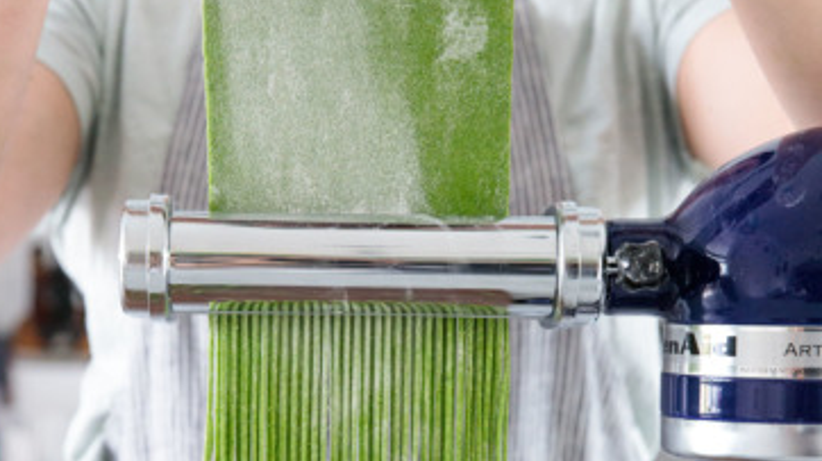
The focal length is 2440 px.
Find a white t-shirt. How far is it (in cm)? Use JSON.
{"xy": [584, 48], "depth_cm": 153.2}
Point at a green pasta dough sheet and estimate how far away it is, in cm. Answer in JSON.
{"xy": [359, 30], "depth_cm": 115.5}
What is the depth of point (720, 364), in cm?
110.1
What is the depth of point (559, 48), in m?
1.530
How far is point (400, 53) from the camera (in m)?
1.155
